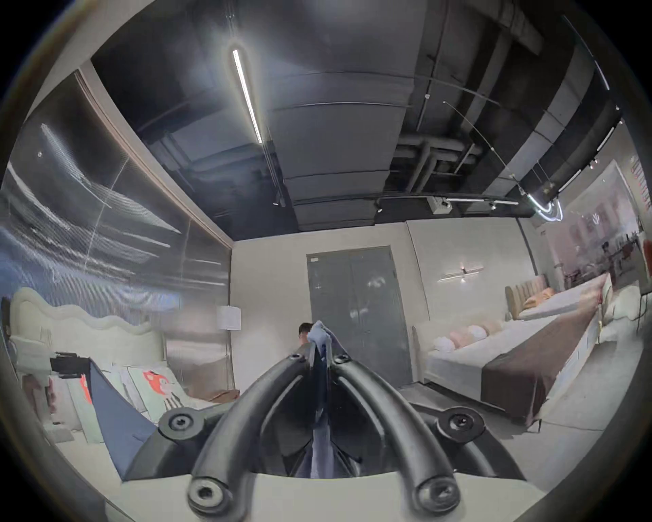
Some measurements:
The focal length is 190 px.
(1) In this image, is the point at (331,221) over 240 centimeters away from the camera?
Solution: yes
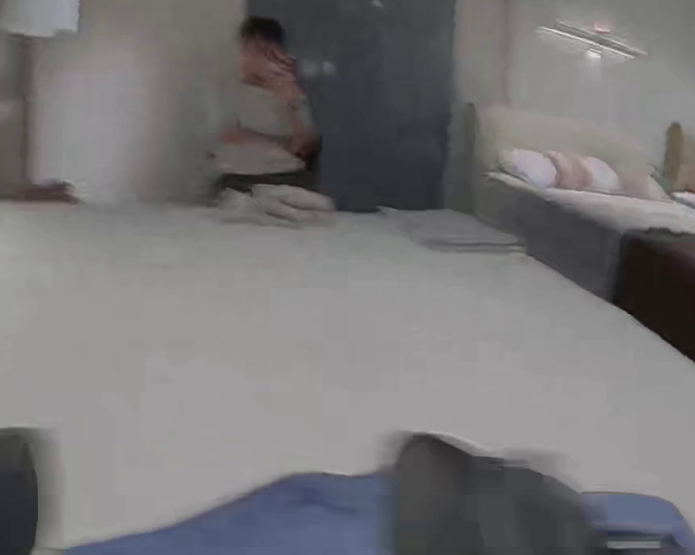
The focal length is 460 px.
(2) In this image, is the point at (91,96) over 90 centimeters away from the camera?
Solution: yes
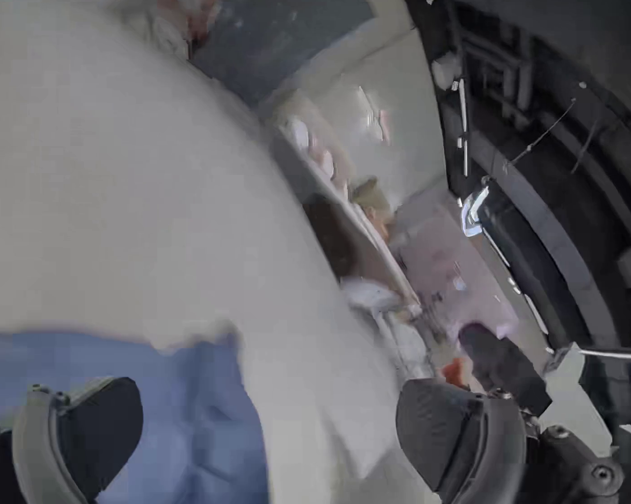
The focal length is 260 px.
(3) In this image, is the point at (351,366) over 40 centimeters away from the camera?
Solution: yes
